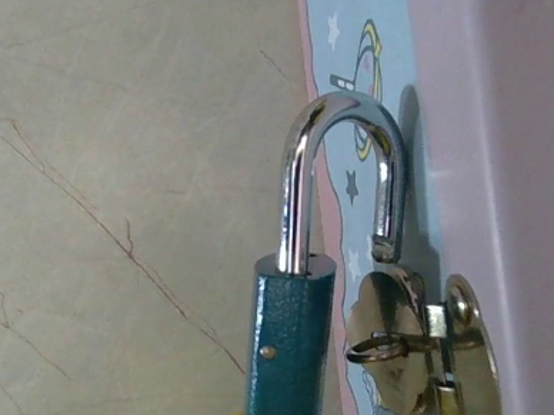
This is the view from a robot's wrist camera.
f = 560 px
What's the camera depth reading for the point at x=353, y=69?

about 9.8 cm

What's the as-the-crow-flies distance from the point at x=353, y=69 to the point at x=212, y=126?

about 4.0 cm

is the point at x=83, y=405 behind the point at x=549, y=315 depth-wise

yes

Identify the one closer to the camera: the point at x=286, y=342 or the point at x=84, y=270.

the point at x=286, y=342

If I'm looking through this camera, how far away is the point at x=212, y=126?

about 12.6 cm

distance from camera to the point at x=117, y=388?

about 11.7 cm

